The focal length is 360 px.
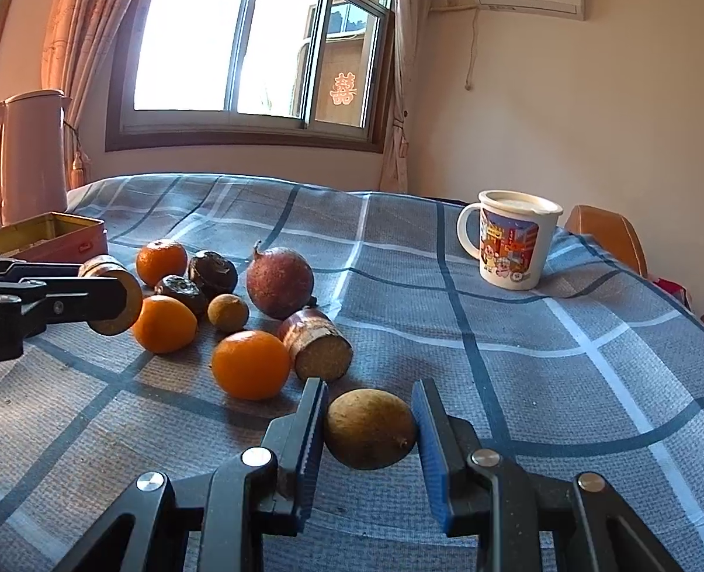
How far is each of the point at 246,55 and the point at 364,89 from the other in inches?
39.36

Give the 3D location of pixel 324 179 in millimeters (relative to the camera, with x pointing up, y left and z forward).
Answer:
(625, 163, 2035)

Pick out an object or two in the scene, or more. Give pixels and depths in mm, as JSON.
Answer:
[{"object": "small brown fruit", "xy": [370, 437], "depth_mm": 95}]

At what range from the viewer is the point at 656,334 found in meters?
0.20

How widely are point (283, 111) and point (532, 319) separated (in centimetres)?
184.3

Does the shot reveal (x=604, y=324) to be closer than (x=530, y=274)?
Yes

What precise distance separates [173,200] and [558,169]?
229.4 centimetres

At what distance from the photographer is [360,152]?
7.265ft

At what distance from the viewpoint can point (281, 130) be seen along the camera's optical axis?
1721 millimetres

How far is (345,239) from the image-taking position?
1.448 feet

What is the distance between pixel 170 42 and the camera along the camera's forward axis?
109.4 centimetres

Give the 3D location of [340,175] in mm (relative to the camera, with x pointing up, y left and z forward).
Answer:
(676, 75, 2128)

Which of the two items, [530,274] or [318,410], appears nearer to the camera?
[318,410]

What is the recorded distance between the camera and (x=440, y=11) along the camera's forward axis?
2.08m

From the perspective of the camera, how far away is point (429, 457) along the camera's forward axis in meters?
0.09

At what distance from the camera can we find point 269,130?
64.84 inches

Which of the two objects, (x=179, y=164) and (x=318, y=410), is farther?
(x=179, y=164)

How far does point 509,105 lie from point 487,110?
0.17 meters
